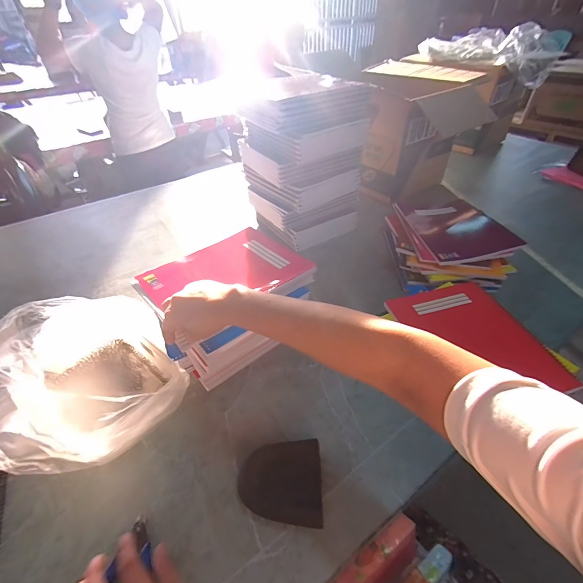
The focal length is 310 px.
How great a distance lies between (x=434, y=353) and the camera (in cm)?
25.1

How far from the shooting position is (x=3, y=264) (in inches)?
31.45

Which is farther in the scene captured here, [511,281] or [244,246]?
[511,281]

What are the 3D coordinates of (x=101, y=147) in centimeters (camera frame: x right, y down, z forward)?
(-132.2, -100.2, 214.4)

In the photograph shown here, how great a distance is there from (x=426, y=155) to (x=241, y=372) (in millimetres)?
828

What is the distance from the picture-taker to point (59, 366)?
21.29 inches

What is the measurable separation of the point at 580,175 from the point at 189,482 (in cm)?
147.5

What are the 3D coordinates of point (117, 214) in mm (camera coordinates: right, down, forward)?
(-573, -254, 1015)

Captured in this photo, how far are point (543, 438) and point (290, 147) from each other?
1.056 m

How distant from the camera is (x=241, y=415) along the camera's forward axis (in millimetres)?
489

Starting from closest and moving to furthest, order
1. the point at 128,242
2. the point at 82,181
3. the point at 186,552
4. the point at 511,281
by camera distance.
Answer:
1. the point at 186,552
2. the point at 511,281
3. the point at 128,242
4. the point at 82,181

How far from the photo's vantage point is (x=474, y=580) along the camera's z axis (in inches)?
17.73

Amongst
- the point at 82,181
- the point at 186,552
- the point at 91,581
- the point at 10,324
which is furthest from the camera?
the point at 82,181

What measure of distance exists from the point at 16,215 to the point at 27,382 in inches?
51.29

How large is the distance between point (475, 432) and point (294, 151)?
1.024 meters

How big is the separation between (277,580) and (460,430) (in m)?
0.295

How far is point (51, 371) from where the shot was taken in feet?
1.742

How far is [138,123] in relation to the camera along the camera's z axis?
160.3cm

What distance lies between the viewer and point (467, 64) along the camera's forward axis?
1.131m

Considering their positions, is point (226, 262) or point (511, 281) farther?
point (511, 281)

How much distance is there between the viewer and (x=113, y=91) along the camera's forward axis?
1.513 meters

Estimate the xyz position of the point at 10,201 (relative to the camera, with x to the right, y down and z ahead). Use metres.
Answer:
(-1.229, -0.395, 1.345)

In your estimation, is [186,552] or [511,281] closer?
[186,552]
